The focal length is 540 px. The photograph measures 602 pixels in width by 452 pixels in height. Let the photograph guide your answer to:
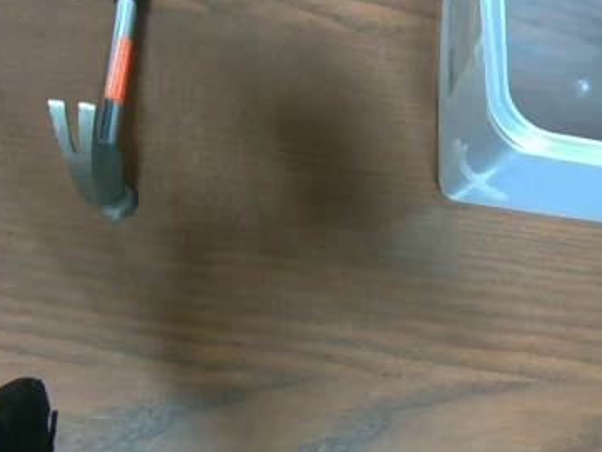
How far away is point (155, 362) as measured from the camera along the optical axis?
0.242 m

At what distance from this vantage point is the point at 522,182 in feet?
0.718

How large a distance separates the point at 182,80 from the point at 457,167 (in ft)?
0.471

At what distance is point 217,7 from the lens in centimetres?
29.1

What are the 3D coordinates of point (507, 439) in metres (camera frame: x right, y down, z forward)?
(0.095, 0.098, 0.242)

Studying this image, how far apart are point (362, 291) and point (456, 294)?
0.046m

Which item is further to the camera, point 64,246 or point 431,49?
point 431,49

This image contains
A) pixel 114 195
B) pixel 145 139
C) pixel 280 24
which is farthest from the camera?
pixel 280 24

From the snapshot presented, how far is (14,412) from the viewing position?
0.084 metres

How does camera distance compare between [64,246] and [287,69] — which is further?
[287,69]

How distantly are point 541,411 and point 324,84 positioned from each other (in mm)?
194

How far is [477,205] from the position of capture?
0.272 meters

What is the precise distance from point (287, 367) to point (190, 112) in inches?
5.20

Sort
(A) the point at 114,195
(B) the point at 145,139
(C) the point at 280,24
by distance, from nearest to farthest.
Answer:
(A) the point at 114,195, (B) the point at 145,139, (C) the point at 280,24

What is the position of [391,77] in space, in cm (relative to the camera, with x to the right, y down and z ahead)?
(4.9, -8.0, 28.8)

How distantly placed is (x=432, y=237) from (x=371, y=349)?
0.063 m

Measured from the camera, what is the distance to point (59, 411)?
0.308 ft

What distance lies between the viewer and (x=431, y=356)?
0.250m

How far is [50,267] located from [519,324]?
0.218 m

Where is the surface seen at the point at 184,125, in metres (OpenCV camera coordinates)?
(-0.056, -0.049, 0.272)

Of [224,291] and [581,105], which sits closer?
[224,291]

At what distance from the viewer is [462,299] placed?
25.8cm

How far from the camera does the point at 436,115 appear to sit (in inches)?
11.16
